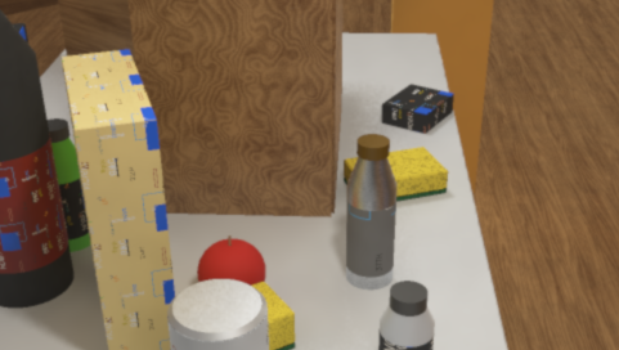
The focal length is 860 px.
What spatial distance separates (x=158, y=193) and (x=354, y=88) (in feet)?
2.16

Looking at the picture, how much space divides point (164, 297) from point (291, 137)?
10.34 inches

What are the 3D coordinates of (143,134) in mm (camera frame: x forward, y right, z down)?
(645, -125, -30)

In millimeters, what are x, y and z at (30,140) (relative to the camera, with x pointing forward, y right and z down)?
(750, -245, -30)

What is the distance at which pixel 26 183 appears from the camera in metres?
0.76

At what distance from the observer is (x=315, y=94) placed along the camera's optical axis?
0.89 meters

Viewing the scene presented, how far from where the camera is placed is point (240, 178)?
938mm

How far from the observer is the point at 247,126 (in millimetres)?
909

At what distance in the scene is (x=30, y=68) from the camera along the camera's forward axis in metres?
0.73

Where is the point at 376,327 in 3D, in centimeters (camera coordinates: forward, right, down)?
(78.1, 6.1, 14.0)

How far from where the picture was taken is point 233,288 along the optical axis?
648 mm

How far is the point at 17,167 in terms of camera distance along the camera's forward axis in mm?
749

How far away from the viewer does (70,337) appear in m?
0.77

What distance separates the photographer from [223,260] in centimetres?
78.1
